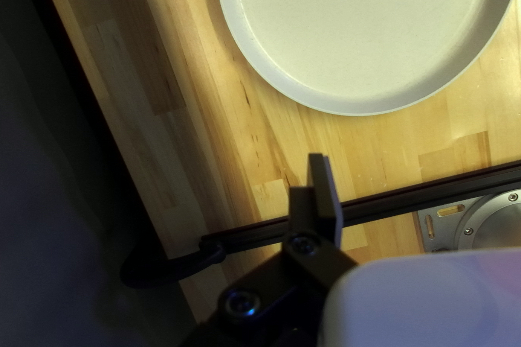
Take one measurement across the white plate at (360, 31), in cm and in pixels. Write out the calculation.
Physical span ≈ 22.4 cm
Edges: (234, 36), (491, 36)
Span in pixels = 491 - 234 = 257 px
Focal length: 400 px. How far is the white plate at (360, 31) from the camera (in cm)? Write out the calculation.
Distance = focal length * physical span / span in pixels = 400 * 22.4 / 257 = 34.9 cm
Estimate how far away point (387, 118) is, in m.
0.393
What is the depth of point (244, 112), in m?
0.396
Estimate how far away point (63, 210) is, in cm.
42.7
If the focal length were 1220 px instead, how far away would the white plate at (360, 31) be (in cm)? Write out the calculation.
Distance = focal length * physical span / span in pixels = 1220 * 22.4 / 257 = 106.3 cm
